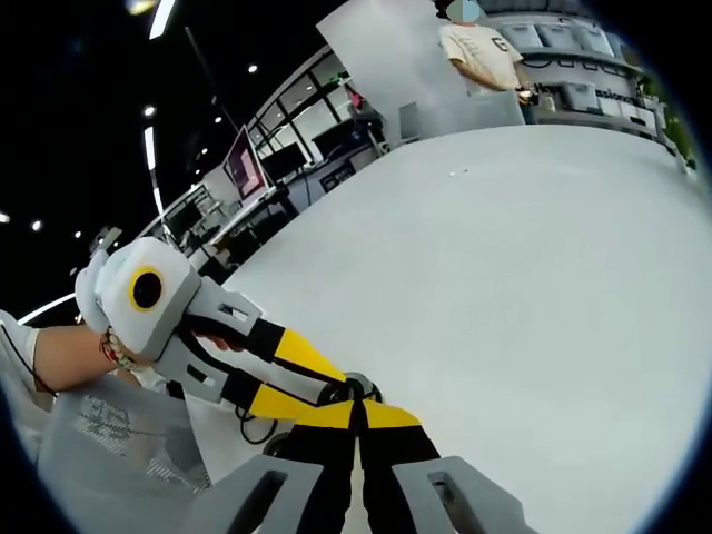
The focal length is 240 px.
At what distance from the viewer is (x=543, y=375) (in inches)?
3.95

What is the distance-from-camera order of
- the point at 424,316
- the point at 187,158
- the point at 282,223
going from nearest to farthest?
1. the point at 424,316
2. the point at 282,223
3. the point at 187,158

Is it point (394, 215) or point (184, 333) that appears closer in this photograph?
point (184, 333)

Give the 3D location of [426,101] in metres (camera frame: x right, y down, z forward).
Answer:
(0.618, -1.674, 1.579)

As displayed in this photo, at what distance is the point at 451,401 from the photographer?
0.400ft

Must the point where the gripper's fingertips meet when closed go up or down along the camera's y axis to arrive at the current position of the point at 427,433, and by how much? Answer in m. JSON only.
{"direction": "down", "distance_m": 0.023}

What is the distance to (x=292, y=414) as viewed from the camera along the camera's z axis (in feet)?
0.407

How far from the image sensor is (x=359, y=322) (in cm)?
21.2

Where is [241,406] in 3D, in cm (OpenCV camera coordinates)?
(-7.2, 7.5, 12.0)

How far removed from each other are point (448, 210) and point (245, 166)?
71.0cm

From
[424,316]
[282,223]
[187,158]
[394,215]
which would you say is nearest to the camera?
[424,316]

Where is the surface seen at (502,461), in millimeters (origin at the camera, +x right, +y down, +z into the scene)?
(74, 90, 79)

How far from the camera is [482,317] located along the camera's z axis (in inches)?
6.08

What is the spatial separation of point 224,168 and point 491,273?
567.4 cm

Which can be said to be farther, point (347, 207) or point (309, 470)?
point (347, 207)

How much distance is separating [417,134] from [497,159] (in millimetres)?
1878

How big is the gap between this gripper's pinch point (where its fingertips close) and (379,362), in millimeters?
45

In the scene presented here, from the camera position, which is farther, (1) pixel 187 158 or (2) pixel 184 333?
(1) pixel 187 158

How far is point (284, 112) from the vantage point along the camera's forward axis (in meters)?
3.217

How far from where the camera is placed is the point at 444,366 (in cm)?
14.2

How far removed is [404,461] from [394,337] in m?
0.125

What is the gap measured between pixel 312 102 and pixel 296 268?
3941 millimetres

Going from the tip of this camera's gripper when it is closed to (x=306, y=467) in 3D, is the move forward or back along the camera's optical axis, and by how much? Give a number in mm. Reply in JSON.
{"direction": "back", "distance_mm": 74}

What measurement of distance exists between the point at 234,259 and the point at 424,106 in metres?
3.358

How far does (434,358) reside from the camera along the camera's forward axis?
0.150 m

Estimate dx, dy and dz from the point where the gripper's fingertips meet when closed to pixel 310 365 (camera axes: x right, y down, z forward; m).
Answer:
(-0.033, -0.013, 0.011)

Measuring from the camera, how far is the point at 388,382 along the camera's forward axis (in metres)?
0.152
